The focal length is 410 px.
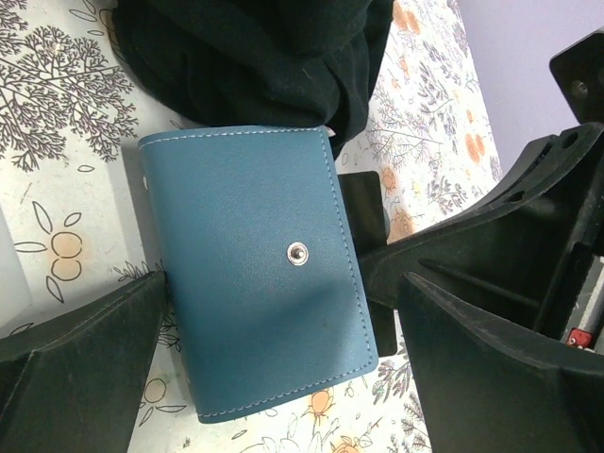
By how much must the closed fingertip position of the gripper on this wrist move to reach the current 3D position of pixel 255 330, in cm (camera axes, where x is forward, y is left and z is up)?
(-0.3, 1.0, -1.7)

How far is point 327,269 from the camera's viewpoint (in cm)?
16.1

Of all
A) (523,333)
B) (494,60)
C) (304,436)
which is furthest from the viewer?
(494,60)

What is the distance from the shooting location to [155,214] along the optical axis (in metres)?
0.143

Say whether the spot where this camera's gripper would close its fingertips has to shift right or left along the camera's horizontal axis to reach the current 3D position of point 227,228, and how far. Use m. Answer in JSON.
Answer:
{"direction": "left", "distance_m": 0.020}

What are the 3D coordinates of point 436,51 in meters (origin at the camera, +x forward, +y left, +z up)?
(0.480, -0.157, 0.205)

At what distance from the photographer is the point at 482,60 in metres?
0.645

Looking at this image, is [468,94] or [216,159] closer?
[216,159]

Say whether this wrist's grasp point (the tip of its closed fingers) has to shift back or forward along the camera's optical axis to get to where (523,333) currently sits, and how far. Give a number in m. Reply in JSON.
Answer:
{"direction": "back", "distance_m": 0.057}

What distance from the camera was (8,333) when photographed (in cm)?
11.2

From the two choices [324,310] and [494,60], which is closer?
[324,310]

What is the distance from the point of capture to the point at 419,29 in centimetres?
45.2

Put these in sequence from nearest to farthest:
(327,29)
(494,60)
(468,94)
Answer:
(327,29)
(468,94)
(494,60)

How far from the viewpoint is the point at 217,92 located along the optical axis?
0.517ft

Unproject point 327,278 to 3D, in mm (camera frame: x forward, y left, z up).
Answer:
(160, -10, -21)

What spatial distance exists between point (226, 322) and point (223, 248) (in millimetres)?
26

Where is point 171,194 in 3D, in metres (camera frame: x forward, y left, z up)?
(0.141, 0.046, 0.011)

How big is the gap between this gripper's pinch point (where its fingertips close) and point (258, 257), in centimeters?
1.3

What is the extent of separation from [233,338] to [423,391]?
65 mm

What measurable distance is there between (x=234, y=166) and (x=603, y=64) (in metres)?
0.172

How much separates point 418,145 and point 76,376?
34.0 centimetres

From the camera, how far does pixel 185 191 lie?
0.142m

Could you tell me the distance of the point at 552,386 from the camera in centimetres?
6.5

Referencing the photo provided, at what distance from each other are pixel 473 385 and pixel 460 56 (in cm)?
55.9

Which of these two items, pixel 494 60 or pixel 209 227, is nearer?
pixel 209 227

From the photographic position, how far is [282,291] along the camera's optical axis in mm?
152

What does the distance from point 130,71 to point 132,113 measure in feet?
0.063
